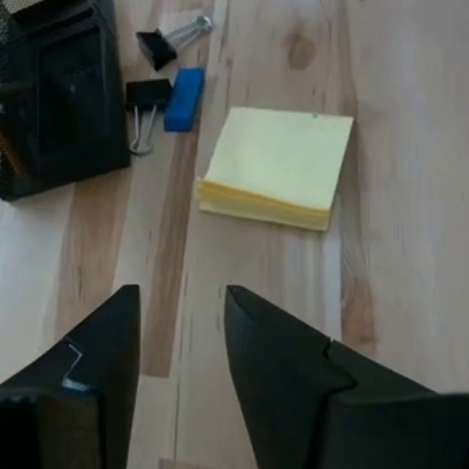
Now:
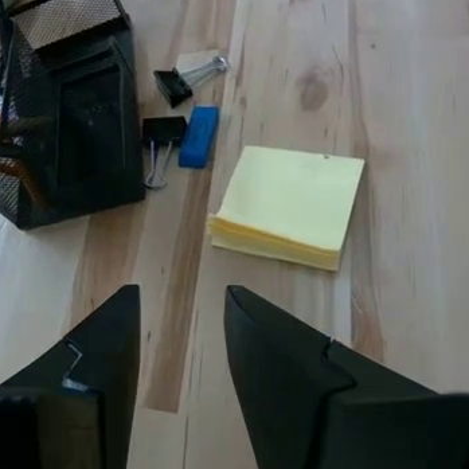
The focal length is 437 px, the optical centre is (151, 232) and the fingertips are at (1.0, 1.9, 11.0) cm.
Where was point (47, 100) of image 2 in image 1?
[26, 64]
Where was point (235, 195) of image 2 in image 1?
[224, 158]
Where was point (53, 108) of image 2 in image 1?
[31, 73]
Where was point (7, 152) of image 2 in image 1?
out of view
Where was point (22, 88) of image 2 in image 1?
out of view
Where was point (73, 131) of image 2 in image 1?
[53, 96]
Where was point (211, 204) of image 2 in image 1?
[198, 168]
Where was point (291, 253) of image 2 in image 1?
[280, 214]
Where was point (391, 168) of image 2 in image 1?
[380, 125]
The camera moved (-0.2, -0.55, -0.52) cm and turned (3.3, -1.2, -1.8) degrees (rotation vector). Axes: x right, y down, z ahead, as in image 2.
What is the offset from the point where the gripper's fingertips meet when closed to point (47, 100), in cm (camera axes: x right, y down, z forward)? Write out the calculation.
Same point in image 1: (26, 64)
Lens distortion: small
Without the rotation = (26, 64) rotated by (-3.3, 1.2, 1.8) degrees = (43, 90)
Disparity in y = 90 - 100 = -10 px
Pixels from centre = 90 - 232 = -142 px
Depth = (focal length · move down - pixels from centre · move ahead) / disparity = (437 · (-0.55) - (-142) · (-0.52)) / (-10) = (-240.35 - 73.84) / (-10) = -314.19 / (-10) = 31.4 cm
Right of the camera = (x - centre x) · depth / focal length = (47 - 151) · 31.4 / 437 = -7.5 cm
Down from the camera = (y - centre y) · depth / focal length = (100 - 232) · 31.4 / 437 = -9.5 cm
From the fingertips = (right, down, depth) - fingertips = (-7.5, -9.5, 31.4) - (1.0, 1.9, 11.0) = (-8.5, -11.4, 20.4) cm
Would the fingertips close on that exact spot? no
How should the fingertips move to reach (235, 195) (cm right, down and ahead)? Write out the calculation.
Same point in image 1: (224, 158)
Lens distortion: small
Without the rotation = (224, 158) rotated by (-3.3, 1.2, 1.8) degrees = (235, 186)
Disparity in y = 186 - 195 = -9 px, too small to triangulate
Depth ≈ 28.1 cm
Right of the camera = (x - centre x) · depth / focal length = (235 - 151) · 28.1 / 437 = 5.4 cm
Down from the camera = (y - centre y) · depth / focal length = (195 - 232) · 28.1 / 437 = -2.4 cm
From the fingertips = (right, down, depth) - fingertips = (5.4, -2.4, 28.1) - (1.0, 1.9, 11.0) = (4.4, -4.3, 17.1) cm
Would the fingertips close on that exact spot? no
